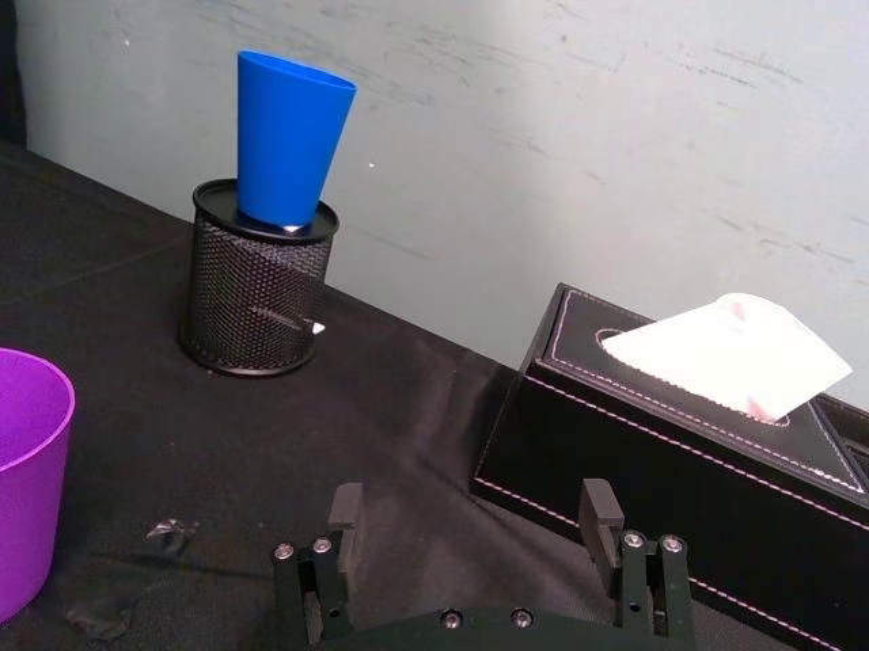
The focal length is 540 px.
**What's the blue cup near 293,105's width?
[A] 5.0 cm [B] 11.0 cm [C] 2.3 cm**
[A] 5.0 cm

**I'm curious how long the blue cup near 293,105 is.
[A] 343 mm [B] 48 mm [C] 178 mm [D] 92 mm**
[D] 92 mm

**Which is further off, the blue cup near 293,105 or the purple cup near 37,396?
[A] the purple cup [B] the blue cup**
[B] the blue cup

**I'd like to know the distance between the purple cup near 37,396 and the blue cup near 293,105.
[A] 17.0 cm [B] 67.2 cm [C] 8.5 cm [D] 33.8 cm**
[A] 17.0 cm

